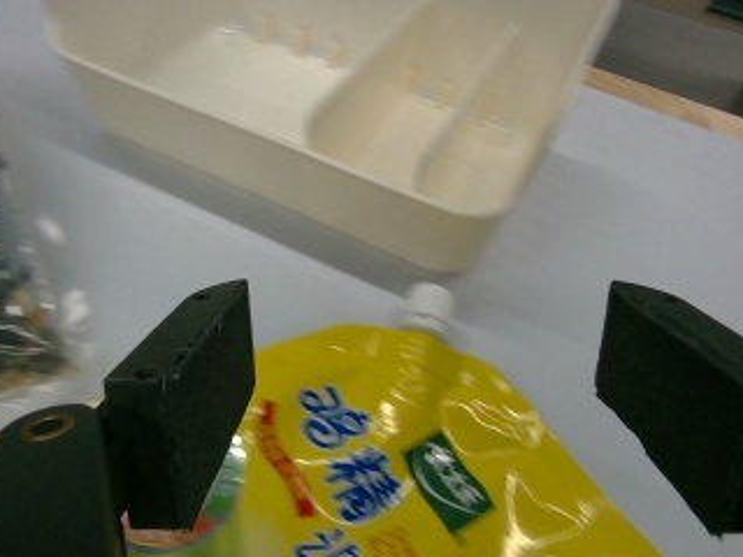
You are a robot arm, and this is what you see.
[INFO] breadth of the white cap located at (428, 300): 2 cm.
